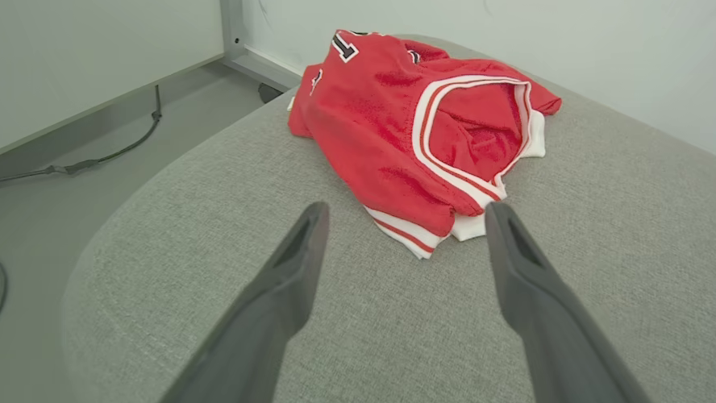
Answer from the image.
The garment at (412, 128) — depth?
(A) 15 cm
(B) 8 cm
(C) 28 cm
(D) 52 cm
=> (C)
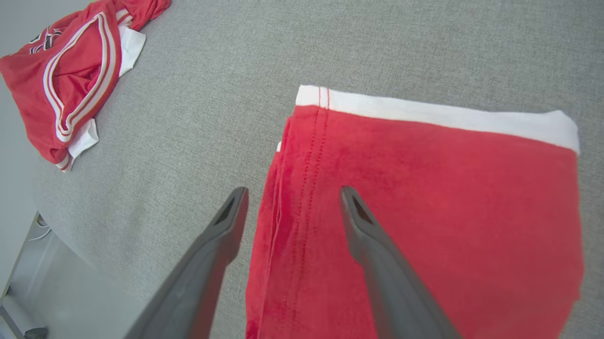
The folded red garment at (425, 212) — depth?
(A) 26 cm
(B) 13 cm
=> (B)
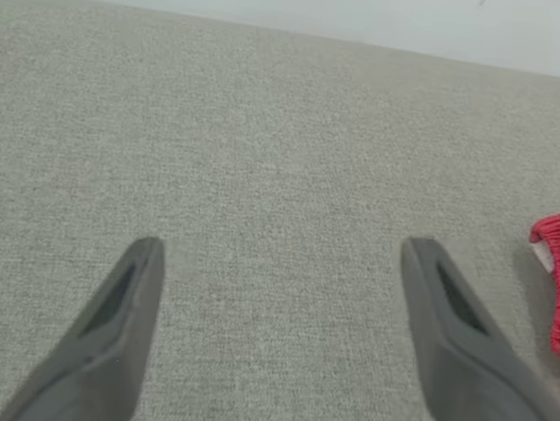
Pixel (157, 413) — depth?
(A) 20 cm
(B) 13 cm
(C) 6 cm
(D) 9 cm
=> (A)
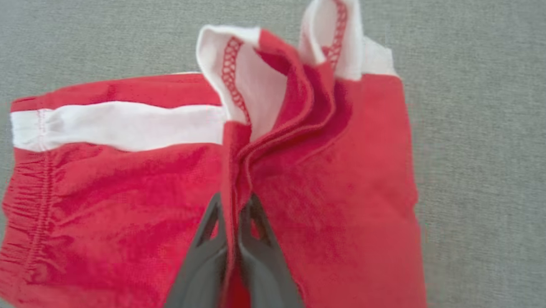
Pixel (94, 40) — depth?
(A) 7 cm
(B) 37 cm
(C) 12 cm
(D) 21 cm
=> (D)
